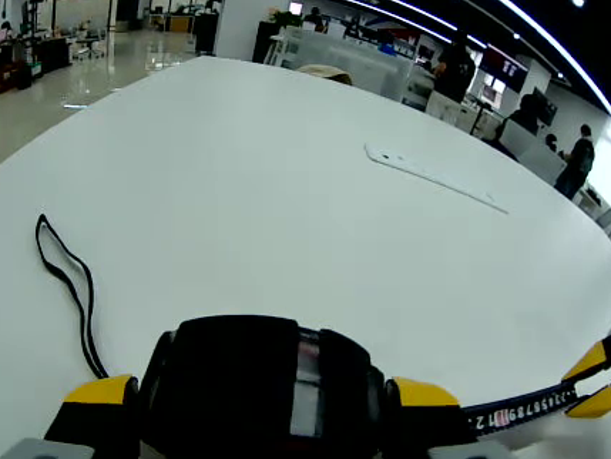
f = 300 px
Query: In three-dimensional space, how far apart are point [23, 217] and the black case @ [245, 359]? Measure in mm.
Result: Around 239 mm, point to point.
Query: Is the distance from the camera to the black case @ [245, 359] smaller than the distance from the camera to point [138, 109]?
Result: yes
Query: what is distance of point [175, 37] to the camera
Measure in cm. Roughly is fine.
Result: The depth is 458 cm.
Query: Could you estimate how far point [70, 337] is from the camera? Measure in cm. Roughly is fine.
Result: Maybe 12 cm.
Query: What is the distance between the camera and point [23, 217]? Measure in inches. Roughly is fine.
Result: It's about 7 in away.
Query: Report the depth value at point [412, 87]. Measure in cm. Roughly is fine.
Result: It's about 286 cm away.
